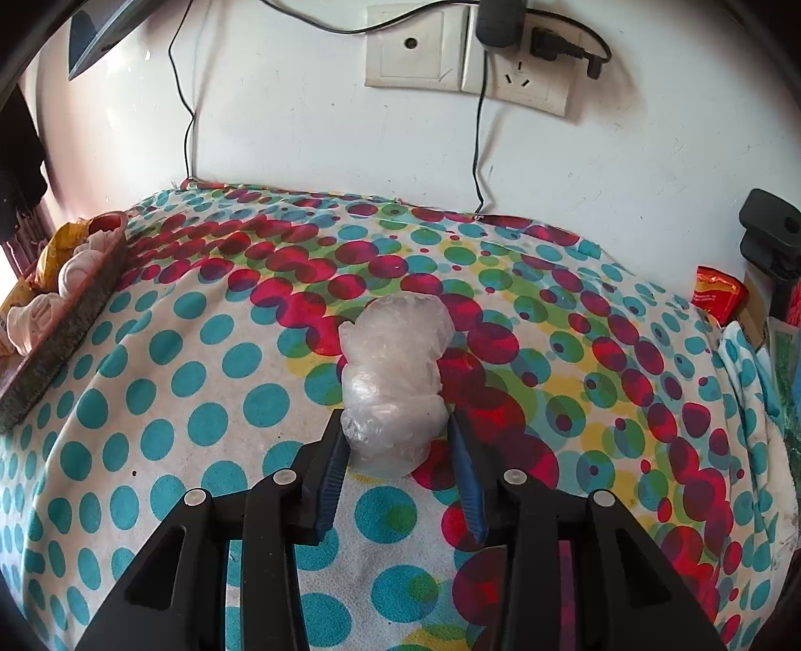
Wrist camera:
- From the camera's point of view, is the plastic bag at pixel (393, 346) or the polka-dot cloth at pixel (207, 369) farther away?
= polka-dot cloth
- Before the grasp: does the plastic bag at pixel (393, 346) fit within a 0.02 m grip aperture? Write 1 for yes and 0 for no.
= 0
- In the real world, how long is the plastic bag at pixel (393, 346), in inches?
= 2.8
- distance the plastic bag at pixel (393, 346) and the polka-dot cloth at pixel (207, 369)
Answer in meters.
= 0.115
